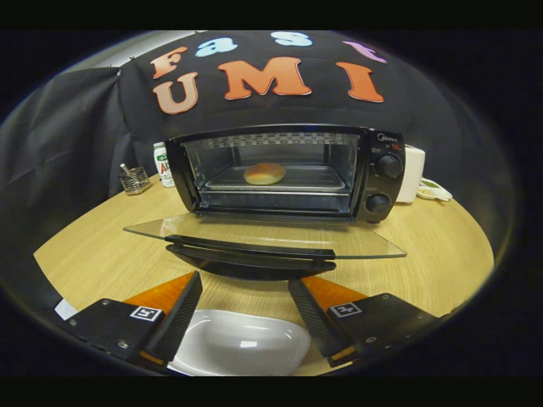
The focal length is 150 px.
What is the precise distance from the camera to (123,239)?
0.606 feet

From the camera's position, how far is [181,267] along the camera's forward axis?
0.564 ft

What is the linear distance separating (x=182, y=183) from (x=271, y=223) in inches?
7.10

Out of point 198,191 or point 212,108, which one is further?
point 212,108

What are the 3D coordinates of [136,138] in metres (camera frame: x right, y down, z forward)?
(-0.740, -0.432, 0.517)

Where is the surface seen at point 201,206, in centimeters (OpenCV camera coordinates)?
(-13.9, 0.5, 27.0)

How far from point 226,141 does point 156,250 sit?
22.7cm

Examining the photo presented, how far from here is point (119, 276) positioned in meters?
0.113

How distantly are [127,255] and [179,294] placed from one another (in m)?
0.208

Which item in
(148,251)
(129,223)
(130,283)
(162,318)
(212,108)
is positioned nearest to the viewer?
(162,318)

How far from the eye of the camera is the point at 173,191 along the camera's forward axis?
411 millimetres

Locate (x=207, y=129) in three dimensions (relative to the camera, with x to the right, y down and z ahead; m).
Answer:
(-0.311, -0.413, 0.660)

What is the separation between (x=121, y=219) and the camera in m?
0.245

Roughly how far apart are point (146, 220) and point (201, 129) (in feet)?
1.974

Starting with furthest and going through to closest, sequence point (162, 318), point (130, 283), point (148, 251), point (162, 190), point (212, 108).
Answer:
point (212, 108)
point (162, 190)
point (148, 251)
point (130, 283)
point (162, 318)

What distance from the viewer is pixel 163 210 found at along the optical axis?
0.302 m

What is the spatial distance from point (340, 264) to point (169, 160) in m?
0.335

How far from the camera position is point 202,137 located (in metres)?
0.201

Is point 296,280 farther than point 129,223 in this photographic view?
No

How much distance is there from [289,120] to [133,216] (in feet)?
2.506

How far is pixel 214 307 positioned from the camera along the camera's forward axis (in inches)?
5.18

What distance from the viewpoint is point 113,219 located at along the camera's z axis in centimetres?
23.7

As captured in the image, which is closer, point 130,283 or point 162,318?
point 162,318
